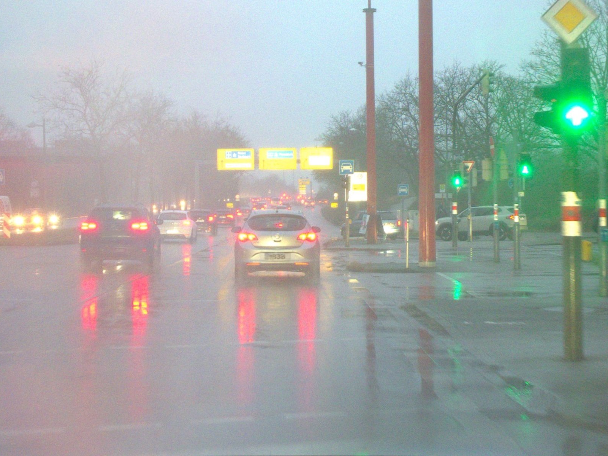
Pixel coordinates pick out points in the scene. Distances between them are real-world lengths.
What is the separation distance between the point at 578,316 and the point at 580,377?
444mm

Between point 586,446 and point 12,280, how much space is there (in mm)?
37862

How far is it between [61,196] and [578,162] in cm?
4359

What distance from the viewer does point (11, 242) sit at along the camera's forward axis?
45228 millimetres

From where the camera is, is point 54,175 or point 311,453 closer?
point 311,453

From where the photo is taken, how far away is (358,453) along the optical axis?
8.25 metres

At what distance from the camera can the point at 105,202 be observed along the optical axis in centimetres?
3186

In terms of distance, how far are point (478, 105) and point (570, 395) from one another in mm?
4342

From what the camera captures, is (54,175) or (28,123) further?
(54,175)

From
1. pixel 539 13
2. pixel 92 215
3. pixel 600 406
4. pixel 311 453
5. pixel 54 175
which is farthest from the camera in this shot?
pixel 54 175

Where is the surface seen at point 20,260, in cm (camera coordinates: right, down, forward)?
(-987, 112, 4541)

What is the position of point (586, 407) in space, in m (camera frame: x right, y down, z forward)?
(2.07, 1.31, 9.55)

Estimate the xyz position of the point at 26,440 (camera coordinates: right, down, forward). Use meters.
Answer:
(-1.83, 1.39, 8.58)

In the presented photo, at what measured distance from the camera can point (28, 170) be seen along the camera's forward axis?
51.4m

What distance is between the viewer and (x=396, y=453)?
8271 mm

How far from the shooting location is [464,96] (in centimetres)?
1315

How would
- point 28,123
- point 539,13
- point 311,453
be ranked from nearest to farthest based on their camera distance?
point 311,453 → point 539,13 → point 28,123

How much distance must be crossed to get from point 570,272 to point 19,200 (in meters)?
43.9

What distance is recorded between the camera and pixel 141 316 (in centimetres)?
3169

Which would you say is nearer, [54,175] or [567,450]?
[567,450]

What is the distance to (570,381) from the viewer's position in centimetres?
948

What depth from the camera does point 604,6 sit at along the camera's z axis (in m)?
12.7

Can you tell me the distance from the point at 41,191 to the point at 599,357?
3785 centimetres
